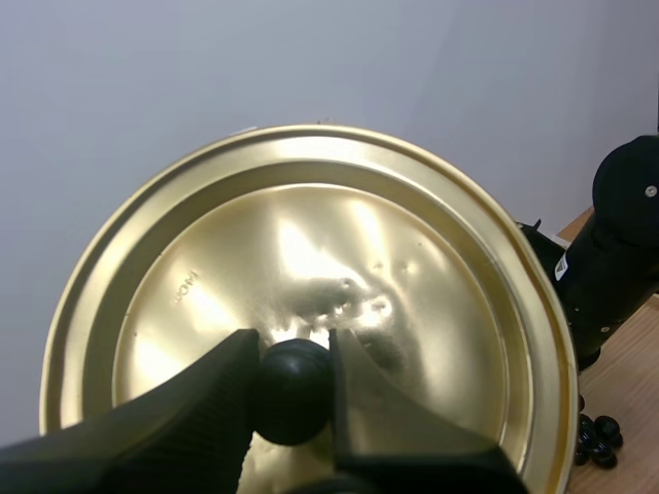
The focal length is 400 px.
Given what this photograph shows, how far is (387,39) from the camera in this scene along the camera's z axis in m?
0.393

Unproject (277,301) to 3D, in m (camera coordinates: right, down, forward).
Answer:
(-0.021, 0.019, 0.142)

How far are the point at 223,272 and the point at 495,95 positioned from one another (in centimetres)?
45.0

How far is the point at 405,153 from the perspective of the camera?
0.457 feet

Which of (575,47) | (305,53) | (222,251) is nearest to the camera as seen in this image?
(222,251)

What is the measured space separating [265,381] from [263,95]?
0.306m

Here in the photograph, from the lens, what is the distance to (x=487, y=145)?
1.656 feet

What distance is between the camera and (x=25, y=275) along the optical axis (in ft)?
1.078

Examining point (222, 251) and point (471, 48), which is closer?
point (222, 251)

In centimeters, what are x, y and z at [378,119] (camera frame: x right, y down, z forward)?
(4.4, -13.3, 42.2)

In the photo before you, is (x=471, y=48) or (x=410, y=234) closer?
(x=410, y=234)

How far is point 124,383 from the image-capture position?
14.3 centimetres

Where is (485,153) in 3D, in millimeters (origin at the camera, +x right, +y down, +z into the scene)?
(189, -118, 508)

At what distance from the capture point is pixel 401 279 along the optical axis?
0.465ft

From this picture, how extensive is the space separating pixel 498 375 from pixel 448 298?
0.100ft

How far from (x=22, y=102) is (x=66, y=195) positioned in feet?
0.235

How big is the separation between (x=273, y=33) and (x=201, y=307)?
0.945 ft

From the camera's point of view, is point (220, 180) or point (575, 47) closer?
point (220, 180)

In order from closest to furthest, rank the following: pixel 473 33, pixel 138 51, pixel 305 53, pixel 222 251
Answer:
pixel 222 251
pixel 138 51
pixel 305 53
pixel 473 33

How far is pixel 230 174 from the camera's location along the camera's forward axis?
0.145 meters

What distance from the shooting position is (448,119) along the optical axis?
18.23 inches

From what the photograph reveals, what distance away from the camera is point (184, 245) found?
148 mm

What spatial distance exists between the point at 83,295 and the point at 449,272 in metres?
0.129
